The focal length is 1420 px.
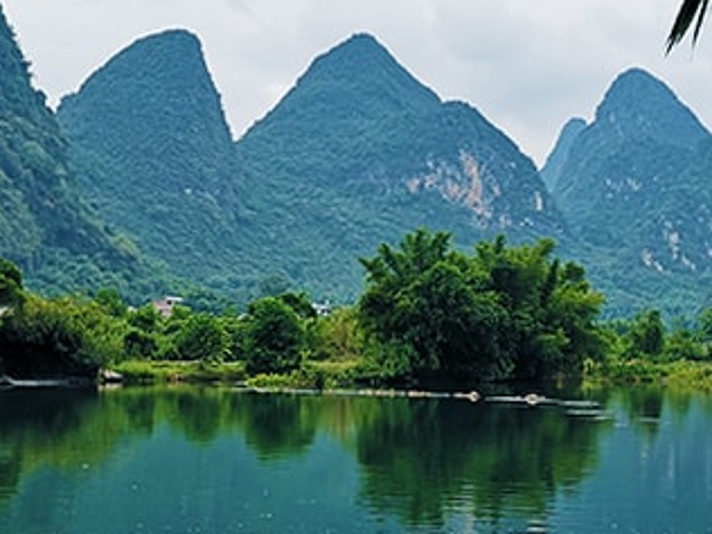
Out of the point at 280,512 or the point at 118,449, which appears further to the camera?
the point at 118,449

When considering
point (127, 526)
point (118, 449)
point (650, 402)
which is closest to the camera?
point (127, 526)

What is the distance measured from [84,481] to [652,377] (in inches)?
1467

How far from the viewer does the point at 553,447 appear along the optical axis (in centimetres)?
2198

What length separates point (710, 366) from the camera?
51388 millimetres

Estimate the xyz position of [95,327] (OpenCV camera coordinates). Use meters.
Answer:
(-7.61, 1.81, 42.49)

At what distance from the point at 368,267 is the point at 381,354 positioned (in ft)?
9.07

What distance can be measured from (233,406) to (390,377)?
944 centimetres

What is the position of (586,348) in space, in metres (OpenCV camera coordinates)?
(7.88, 2.76, 47.91)

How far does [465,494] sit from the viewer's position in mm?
16020

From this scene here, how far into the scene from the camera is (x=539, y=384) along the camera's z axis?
45.3 m

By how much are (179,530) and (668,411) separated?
70.3 feet

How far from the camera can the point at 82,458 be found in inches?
770

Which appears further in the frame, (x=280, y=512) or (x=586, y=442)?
(x=586, y=442)

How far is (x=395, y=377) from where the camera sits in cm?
4075

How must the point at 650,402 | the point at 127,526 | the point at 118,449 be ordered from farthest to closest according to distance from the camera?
the point at 650,402
the point at 118,449
the point at 127,526

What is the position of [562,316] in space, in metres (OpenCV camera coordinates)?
(6.90, 1.65, 47.13)

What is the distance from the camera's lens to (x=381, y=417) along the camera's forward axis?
1124 inches

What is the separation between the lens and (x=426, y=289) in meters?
41.2

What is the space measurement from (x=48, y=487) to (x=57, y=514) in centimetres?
216

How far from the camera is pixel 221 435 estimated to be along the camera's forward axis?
23737mm

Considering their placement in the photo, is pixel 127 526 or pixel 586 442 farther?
pixel 586 442

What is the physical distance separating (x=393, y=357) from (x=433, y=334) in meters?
1.52
